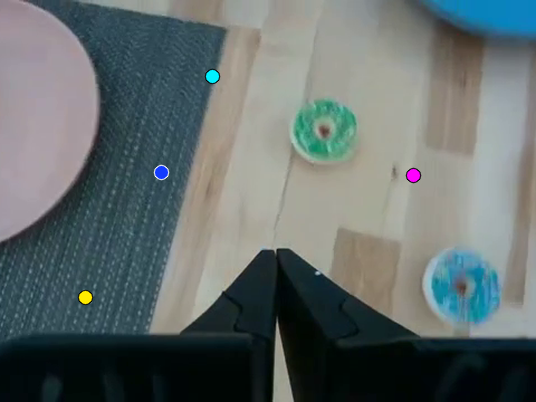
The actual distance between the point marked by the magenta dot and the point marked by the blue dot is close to 18.7 centimetres.
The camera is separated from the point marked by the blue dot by 26.6 centimetres.
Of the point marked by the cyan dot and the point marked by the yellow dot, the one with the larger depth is the point marked by the cyan dot.
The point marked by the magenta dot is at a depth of 27.3 centimetres.
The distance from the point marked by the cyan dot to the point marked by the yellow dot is 19.1 centimetres.
